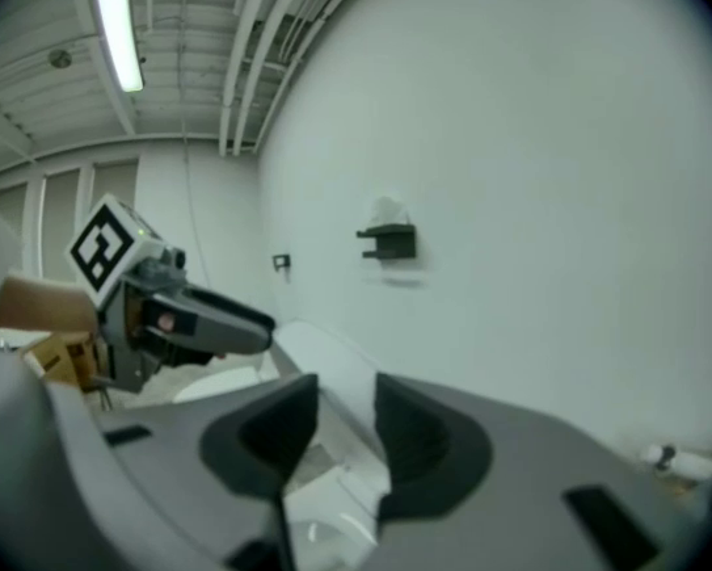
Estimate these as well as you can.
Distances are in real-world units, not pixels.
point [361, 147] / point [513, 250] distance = 636 mm.
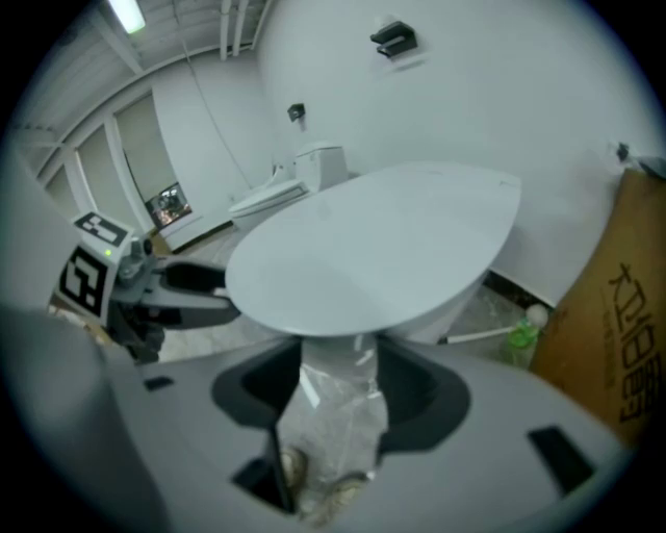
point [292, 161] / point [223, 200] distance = 1183 mm.
